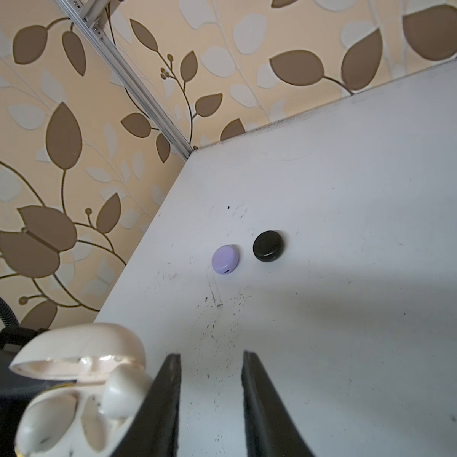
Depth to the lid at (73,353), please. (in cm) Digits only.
9.3
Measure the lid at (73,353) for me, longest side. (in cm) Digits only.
5.4
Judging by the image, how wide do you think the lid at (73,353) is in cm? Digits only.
2.1
